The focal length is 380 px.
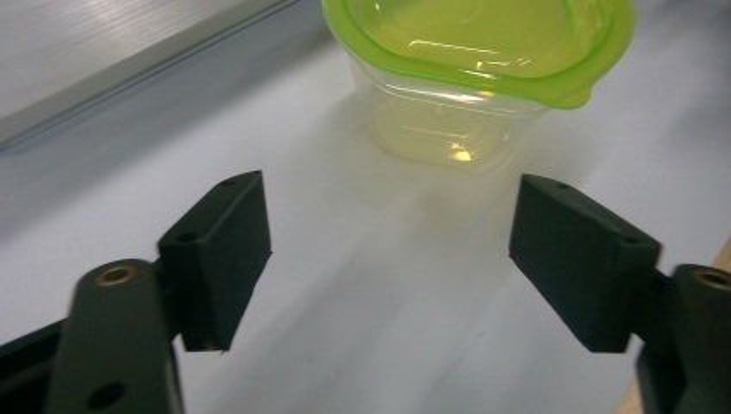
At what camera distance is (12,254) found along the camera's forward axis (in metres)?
0.143

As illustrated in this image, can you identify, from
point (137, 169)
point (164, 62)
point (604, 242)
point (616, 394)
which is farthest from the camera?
point (164, 62)

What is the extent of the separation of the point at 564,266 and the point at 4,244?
0.196m

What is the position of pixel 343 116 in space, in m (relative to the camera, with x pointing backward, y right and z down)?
(-0.182, -0.011, -0.044)

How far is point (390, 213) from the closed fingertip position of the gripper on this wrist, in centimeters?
4.5

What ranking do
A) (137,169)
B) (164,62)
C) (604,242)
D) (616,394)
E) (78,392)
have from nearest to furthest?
(78,392) → (604,242) → (616,394) → (137,169) → (164,62)

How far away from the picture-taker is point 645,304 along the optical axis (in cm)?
7.2

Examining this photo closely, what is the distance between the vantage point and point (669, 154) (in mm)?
178

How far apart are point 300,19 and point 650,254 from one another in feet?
0.683

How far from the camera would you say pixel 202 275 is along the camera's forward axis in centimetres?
7.1

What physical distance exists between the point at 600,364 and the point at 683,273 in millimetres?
77

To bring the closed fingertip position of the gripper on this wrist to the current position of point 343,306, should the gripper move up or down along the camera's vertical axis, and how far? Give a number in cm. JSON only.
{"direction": "down", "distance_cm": 3.4}

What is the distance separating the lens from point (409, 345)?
13.1 centimetres

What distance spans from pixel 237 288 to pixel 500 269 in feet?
0.336

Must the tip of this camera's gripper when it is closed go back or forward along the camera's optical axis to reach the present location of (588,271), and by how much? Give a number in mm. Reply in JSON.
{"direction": "back", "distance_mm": 31}

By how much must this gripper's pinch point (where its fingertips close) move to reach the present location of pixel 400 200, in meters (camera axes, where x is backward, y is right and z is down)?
(-0.048, 0.005, -0.005)

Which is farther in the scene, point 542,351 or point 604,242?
point 542,351

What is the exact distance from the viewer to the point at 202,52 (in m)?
0.200

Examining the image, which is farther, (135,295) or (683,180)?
(683,180)

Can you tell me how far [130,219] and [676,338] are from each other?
0.173 meters

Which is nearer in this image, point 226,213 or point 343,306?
point 226,213

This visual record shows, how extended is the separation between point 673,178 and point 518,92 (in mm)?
115

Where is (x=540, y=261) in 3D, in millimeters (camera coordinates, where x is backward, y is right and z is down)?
(-97, 46, 14)

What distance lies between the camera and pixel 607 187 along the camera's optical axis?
0.549 feet

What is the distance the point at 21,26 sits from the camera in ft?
0.606

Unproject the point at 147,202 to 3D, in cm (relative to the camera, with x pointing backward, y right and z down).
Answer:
(-15.5, -9.1, -0.2)

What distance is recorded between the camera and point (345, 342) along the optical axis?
0.428ft
